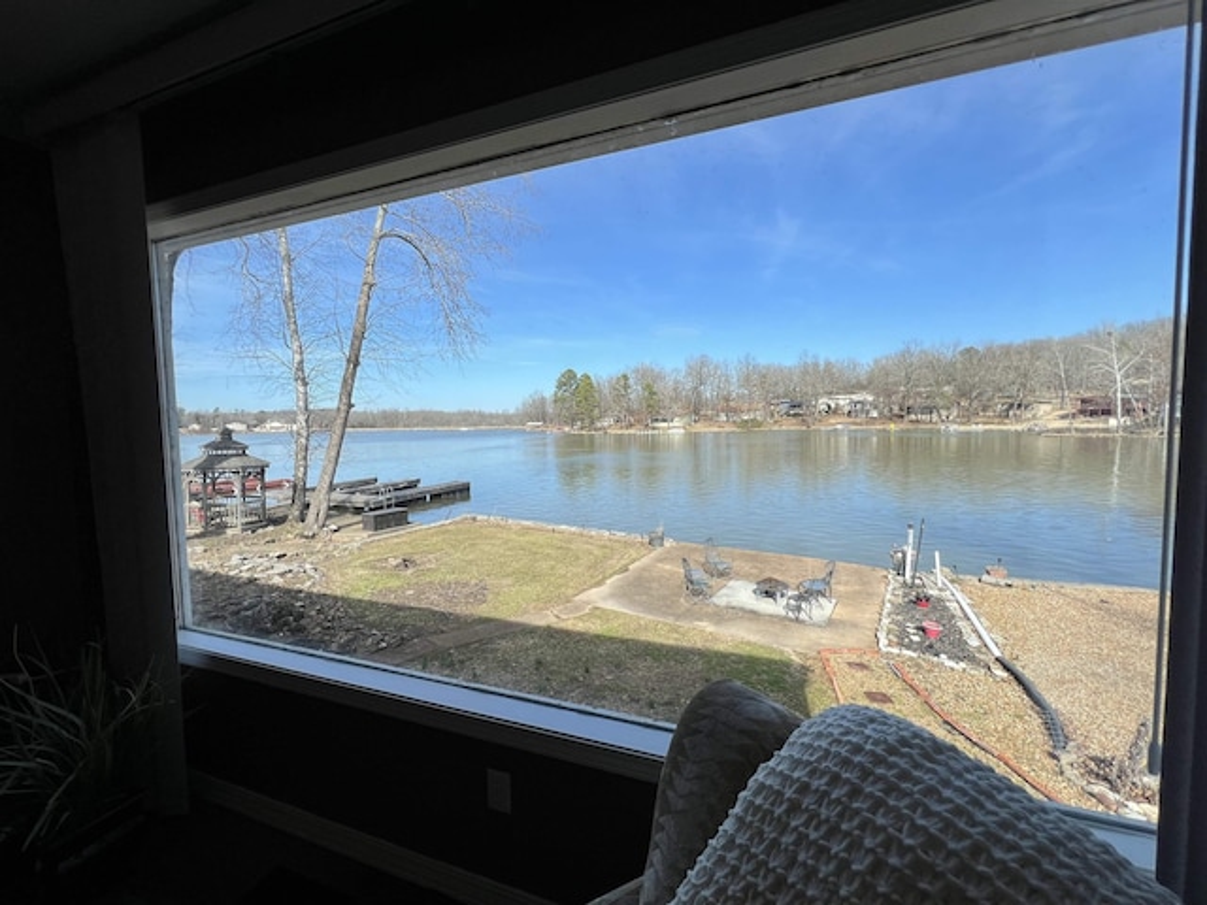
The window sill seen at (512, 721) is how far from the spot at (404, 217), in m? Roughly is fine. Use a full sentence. A string stretched from the spot at (404, 217) to the window sill seen at (512, 721) would measure 1.3 m.
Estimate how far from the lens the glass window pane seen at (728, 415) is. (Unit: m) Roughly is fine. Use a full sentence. The glass window pane seen at (728, 415) has a depth from the camera of 1.5 m.
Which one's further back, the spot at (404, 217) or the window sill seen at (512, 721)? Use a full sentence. Given the spot at (404, 217) and the window sill seen at (512, 721), the farther one from the lens is the spot at (404, 217).
